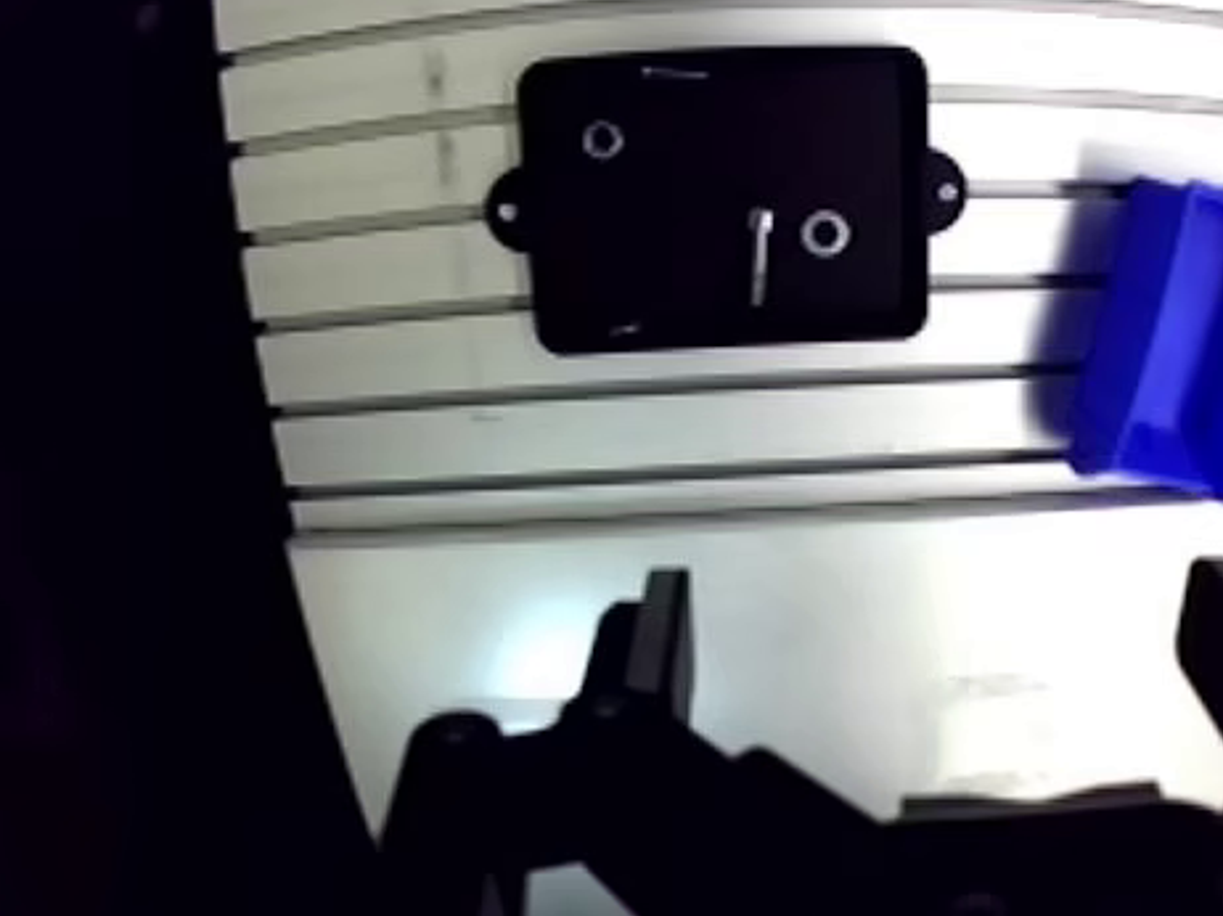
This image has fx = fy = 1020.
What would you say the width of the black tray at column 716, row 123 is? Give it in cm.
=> 15.2 centimeters
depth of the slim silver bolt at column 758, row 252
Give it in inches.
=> 19.7 inches
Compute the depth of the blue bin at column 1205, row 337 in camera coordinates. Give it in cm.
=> 53.9 centimeters
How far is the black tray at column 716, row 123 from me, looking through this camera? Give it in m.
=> 0.481 meters
